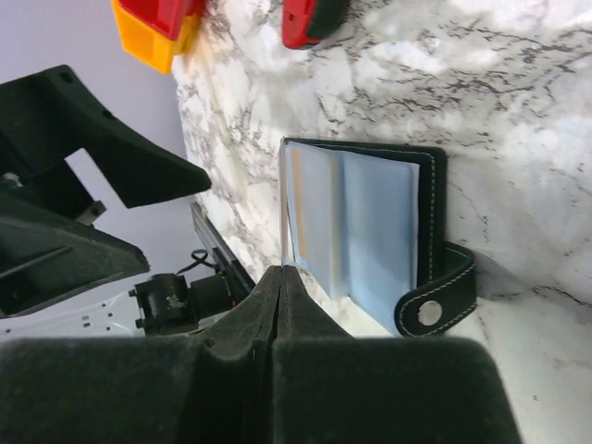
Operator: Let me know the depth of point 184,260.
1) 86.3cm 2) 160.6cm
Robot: 1)
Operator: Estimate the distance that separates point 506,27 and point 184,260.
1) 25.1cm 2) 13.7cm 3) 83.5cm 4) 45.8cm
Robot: 3)
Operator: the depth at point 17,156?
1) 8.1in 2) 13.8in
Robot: 1)
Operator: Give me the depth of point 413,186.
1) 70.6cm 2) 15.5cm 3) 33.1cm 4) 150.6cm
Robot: 2)
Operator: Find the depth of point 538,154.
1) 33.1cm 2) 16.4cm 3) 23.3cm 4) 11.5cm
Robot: 4)
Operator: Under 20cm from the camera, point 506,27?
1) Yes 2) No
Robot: 1)
